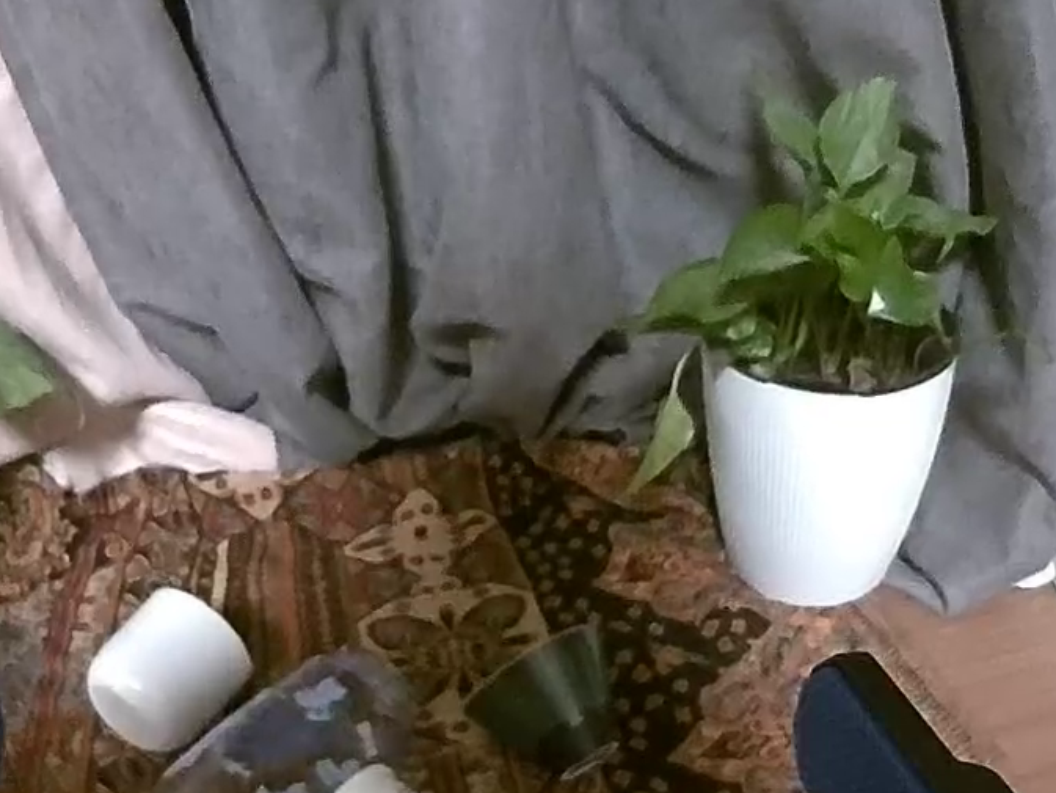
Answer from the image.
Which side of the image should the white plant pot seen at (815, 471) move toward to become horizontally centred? left
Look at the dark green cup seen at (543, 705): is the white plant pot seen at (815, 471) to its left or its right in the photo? right
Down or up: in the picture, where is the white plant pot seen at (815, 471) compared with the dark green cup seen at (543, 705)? up
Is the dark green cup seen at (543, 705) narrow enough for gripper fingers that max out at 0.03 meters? No
